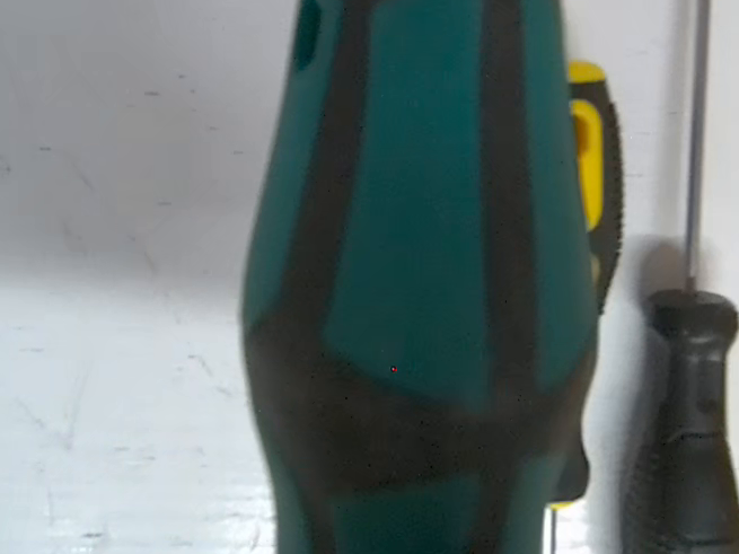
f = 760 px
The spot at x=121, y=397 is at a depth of 16.1cm.
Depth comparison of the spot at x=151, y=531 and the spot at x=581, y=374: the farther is the spot at x=151, y=531.
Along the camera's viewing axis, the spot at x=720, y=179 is 16.1cm out.
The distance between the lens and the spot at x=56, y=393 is 16.0cm.
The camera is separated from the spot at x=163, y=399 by 16.1cm.
